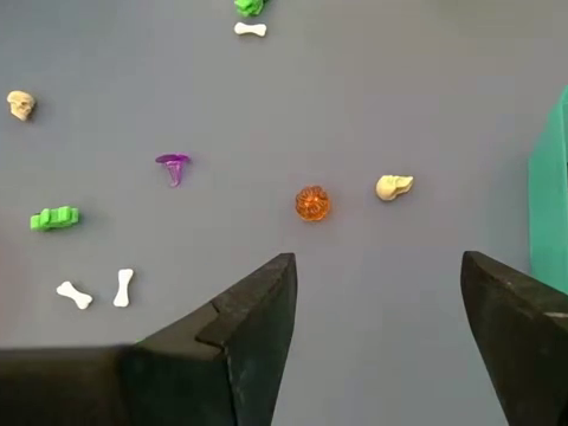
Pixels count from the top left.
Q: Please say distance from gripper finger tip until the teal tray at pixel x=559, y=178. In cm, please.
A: 14 centimeters, roughly.
